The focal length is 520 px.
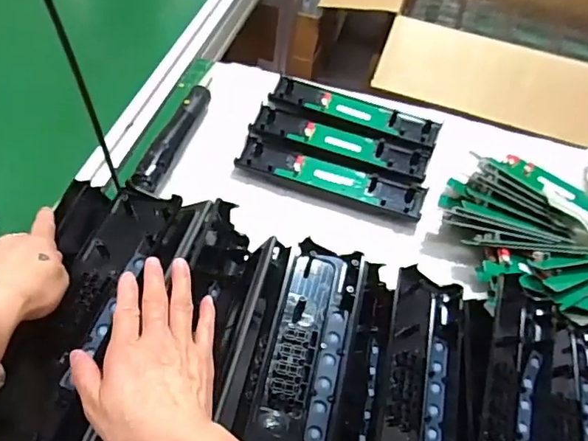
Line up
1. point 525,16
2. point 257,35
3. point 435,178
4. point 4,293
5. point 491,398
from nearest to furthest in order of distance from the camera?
point 4,293 < point 491,398 < point 435,178 < point 257,35 < point 525,16

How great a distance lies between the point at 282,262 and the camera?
0.515 m

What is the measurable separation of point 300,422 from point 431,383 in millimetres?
140

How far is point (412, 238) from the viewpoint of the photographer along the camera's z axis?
669 millimetres

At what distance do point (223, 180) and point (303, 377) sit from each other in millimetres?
333

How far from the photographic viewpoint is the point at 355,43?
2.175 metres

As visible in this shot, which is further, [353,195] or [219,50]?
[219,50]

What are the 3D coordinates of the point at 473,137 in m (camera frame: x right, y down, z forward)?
(0.252, -0.114, 0.788)

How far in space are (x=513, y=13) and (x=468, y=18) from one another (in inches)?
5.53

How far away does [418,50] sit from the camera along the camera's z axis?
153.2 centimetres

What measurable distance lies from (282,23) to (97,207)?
3.999 feet

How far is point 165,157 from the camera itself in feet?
2.183

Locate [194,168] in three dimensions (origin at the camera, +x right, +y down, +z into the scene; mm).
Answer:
(-135, -68, 700)

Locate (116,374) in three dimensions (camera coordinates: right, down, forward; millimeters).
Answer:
(-120, 103, 332)

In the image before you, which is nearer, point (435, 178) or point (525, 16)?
point (435, 178)

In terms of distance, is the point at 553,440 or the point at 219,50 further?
the point at 219,50

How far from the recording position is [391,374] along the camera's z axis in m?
0.469

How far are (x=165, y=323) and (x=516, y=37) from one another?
1.776 m

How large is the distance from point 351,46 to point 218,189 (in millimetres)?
1673

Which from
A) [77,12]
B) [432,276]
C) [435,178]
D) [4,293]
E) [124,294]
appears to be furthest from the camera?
[77,12]

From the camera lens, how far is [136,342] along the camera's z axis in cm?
35.2

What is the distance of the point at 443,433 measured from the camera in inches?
17.97

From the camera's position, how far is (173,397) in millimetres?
328
